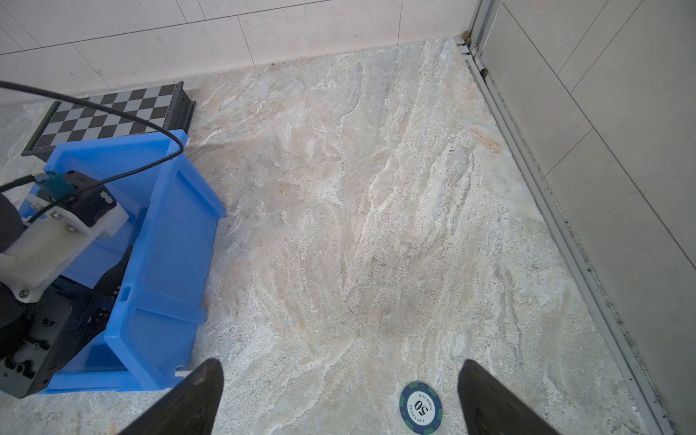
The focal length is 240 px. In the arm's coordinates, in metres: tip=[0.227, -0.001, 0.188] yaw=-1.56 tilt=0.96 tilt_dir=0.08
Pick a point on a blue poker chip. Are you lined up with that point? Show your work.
Blue poker chip: pixel (419, 402)
Going straight down, the gripper lands at: (353, 367)
Offset right in the picture ≈ 0.063 m
Offset up in the picture ≈ -0.029 m
Picture right, in the arm's axes = (cos(yaw), sin(yaw)) = (cos(-1.56), sin(-1.56)) = (0.011, -1.000)
Picture up, in the arm's axes = (-sin(yaw), cos(yaw)) = (1.000, 0.011)
Move = offset right * picture right + offset up * picture up = 0.063 * (0.011, -1.000) + (-0.029) * (1.000, 0.011) = (-0.028, -0.063) m
Goal = tip + move = (0.227, -0.001) + (-0.028, -0.063) = (0.199, -0.064) m
Length of the move = sqrt((-0.028)^2 + (-0.063)^2) = 0.069 m
Lined up (within 0.02 m)? 0.069 >= 0.02, so no
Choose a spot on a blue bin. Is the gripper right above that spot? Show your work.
Blue bin: pixel (131, 358)
Going straight down, the gripper lands at: (353, 367)
Offset right in the picture ≈ -0.178 m
Offset up in the picture ≈ 0.007 m
Picture right, in the arm's axes = (cos(yaw), sin(yaw)) = (cos(-1.56), sin(-1.56)) = (0.011, -1.000)
Picture up, in the arm's axes = (-sin(yaw), cos(yaw)) = (1.000, 0.011)
Move = offset right * picture right + offset up * picture up = -0.178 * (0.011, -1.000) + 0.007 * (1.000, 0.011) = (0.005, 0.178) m
Goal = tip + move = (0.227, -0.001) + (0.005, 0.178) = (0.232, 0.177) m
Length of the move = sqrt(0.005^2 + 0.178^2) = 0.178 m
Lined up (within 0.02 m)? 0.178 >= 0.02, so no
